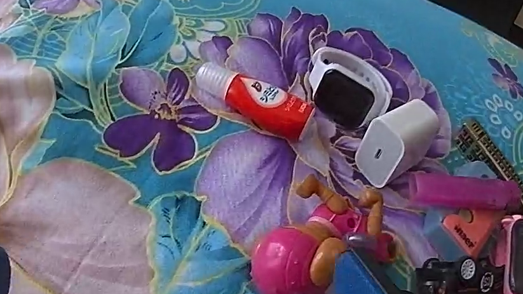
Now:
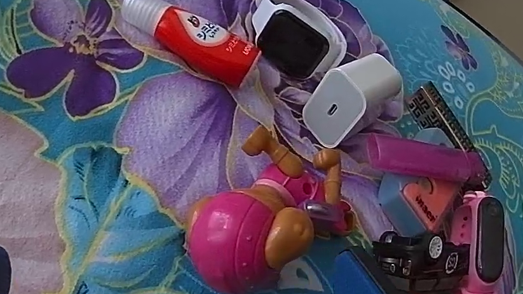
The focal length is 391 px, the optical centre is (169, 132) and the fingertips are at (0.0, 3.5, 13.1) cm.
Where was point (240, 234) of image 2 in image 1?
[289, 259]
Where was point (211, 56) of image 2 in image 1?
[272, 116]
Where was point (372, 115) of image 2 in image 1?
[419, 154]
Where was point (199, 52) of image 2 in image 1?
[262, 113]
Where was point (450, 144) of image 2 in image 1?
[492, 174]
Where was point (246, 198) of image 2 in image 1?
[295, 231]
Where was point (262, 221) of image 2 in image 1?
[307, 248]
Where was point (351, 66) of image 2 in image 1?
[393, 114]
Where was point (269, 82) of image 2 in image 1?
[325, 133]
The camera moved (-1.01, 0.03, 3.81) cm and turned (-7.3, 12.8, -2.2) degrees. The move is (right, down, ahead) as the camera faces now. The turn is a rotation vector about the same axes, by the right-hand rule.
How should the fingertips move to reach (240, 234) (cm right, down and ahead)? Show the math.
Match in image 1: (289, 259)
Lens distortion: too large to triangulate
Depth ≈ 11.9 cm
Right of the camera = (x - centre x) · depth / focal length = (240 - 169) · 11.9 / 391 = 2.2 cm
Down from the camera = (y - centre y) · depth / focal length = (234 - 132) · 11.9 / 391 = 3.1 cm
From the fingertips = (right, down, depth) - fingertips = (2.2, 3.1, 11.9) - (0.0, 3.5, 13.1) = (2.2, -0.4, -1.2) cm
Between the fingers? maybe
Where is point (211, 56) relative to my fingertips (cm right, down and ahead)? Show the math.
Match in image 1: (272, 116)
Lens distortion: too large to triangulate
Depth ≈ 18.7 cm
Right of the camera = (x - centre x) · depth / focal length = (211 - 169) · 18.7 / 391 = 2.0 cm
Down from the camera = (y - centre y) · depth / focal length = (56 - 132) · 18.7 / 391 = -3.6 cm
From the fingertips = (right, down, depth) - fingertips = (2.0, -3.6, 18.7) - (0.0, 3.5, 13.1) = (2.0, -7.1, 5.6) cm
Between the fingers? no
